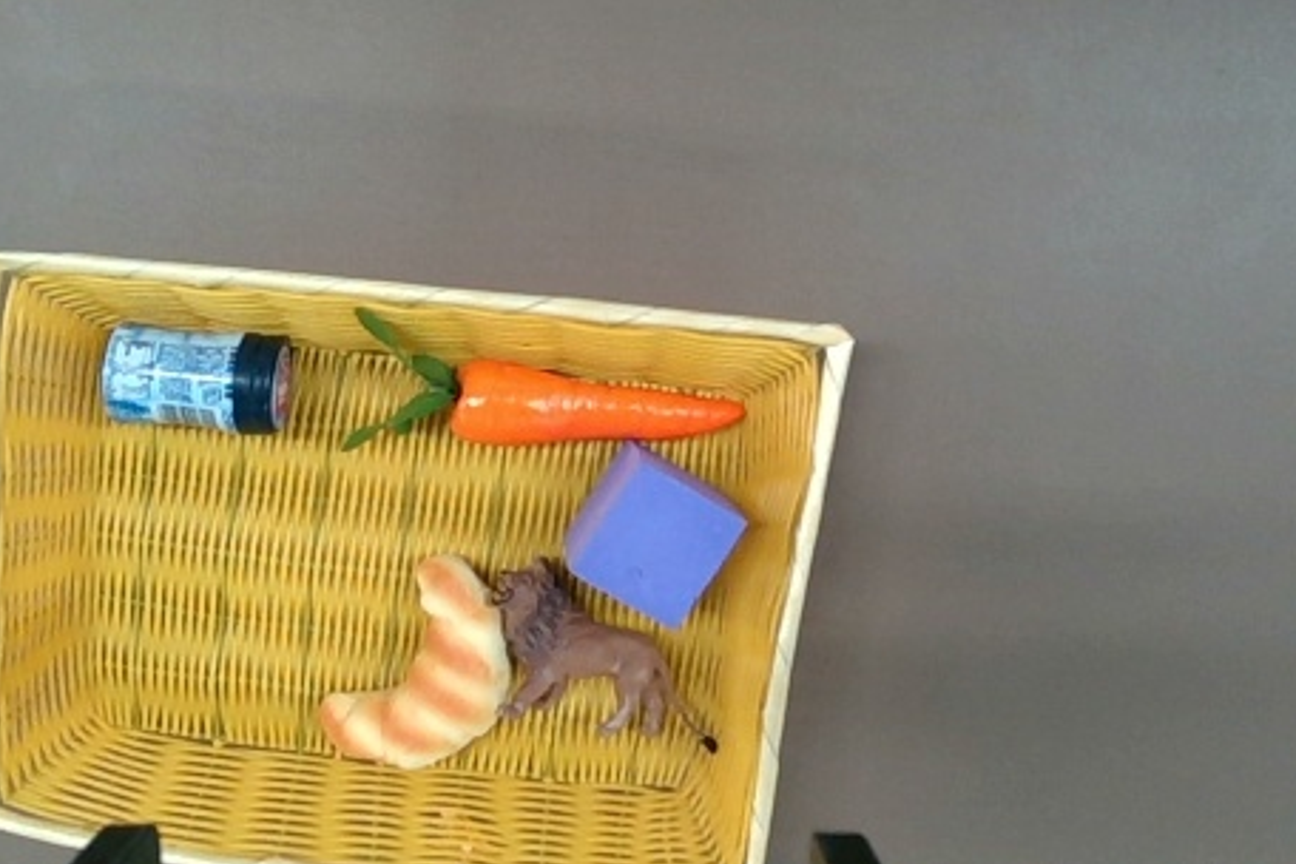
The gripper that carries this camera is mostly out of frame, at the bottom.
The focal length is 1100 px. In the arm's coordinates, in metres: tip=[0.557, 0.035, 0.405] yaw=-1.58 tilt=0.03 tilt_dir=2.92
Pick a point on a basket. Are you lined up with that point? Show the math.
Basket: pixel (180, 581)
Spot straight below the gripper: (546, 456)
Offset right in the picture ≈ -0.191 m
Offset up in the picture ≈ -0.063 m
Picture right, in the arm's axes = (cos(yaw), sin(yaw)) = (cos(-1.58), sin(-1.58)) = (-0.009, -1.000)
Picture up, in the arm's axes = (-sin(yaw), cos(yaw)) = (1.000, -0.009)
Move = offset right × picture right + offset up × picture up = -0.191 × (-0.009, -1.000) + (-0.063) × (1.000, -0.009) = (-0.061, 0.192) m
Target = tip + move = (0.557, 0.035) + (-0.061, 0.192) = (0.496, 0.227) m
Length of the move = √((-0.061)² + 0.192²) = 0.201 m
Lined up (within 0.02 m)? 0.201 ≥ 0.02, so no
